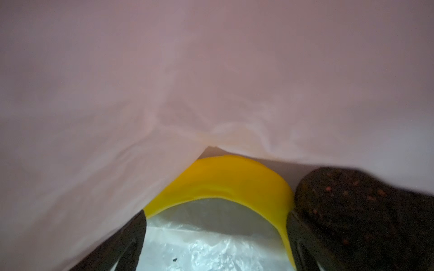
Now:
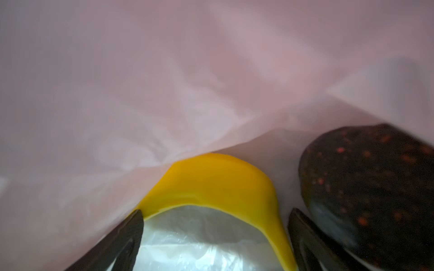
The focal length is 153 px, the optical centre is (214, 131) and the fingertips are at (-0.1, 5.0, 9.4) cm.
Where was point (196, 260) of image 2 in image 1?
[210, 247]
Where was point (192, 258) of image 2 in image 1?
[206, 244]
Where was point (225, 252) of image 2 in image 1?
[238, 243]
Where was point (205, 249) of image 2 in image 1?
[220, 238]
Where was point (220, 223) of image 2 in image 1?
[240, 217]
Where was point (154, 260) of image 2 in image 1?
[169, 242]
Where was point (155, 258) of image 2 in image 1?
[170, 241]
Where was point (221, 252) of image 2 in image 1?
[234, 242]
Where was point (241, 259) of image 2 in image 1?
[252, 250]
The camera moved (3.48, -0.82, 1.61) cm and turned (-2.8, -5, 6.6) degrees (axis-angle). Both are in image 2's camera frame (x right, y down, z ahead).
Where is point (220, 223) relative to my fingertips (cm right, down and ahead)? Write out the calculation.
In image 1: (240, 217)
Lens distortion: small
With the camera's turn undone = (240, 217) rotated by (2.8, 5, -6.6) degrees = (262, 205)
Disparity in x = 262 − 220 = 42 px
Pixels from centre = 262 − 214 = 48 px
Depth = (focal length × move right − pixels from centre × move ahead) ÷ disparity = (153 × 3.48 − 48 × 1.61) ÷ 42 = (532.44 − 77.28) ÷ 42 = 455.16 ÷ 42 = 10.8 cm
Right of the camera ≈ 0.4 cm
Down from the camera ≈ 6.1 cm
From the fingertips = (right, down, depth) − fingertips = (0.4, 6.1, 10.8) − (-0.1, 5.0, 9.4) = (0.5, 1.1, 1.4) cm
Between the fingers? maybe
